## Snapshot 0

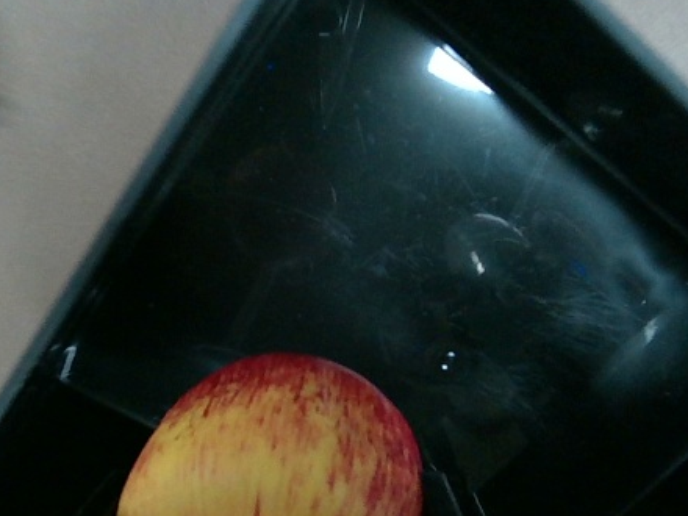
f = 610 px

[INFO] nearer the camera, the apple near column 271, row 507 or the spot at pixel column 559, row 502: The apple near column 271, row 507.
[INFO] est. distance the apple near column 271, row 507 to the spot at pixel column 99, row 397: 20.1 cm.
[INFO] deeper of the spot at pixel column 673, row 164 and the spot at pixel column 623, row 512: The spot at pixel column 623, row 512.
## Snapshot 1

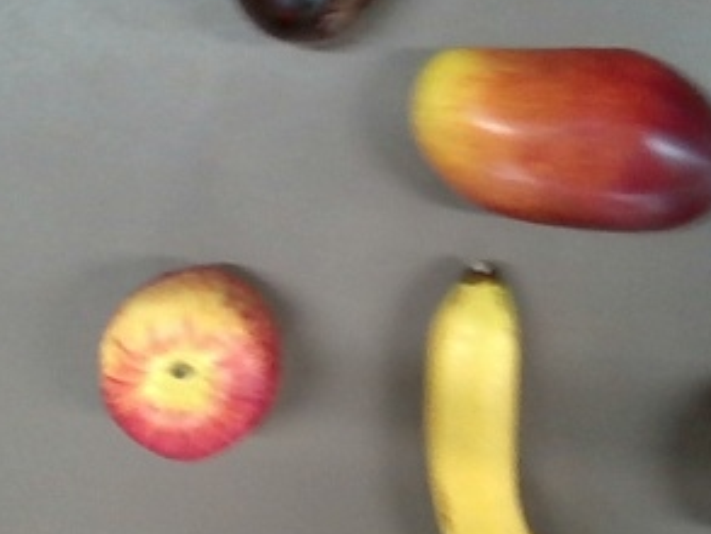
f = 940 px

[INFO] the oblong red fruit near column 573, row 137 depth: 34.2 cm.
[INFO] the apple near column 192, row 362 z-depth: 35.0 cm.
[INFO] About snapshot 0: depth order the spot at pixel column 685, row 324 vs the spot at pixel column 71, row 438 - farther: The spot at pixel column 685, row 324.
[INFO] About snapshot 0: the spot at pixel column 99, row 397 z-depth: 27.9 cm.
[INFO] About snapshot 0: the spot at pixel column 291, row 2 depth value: 22.6 cm.
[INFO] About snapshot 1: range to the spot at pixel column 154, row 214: 40.5 cm.
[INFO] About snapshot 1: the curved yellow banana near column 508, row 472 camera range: 38.8 cm.
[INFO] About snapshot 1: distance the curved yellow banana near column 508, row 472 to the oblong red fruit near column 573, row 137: 13.9 cm.
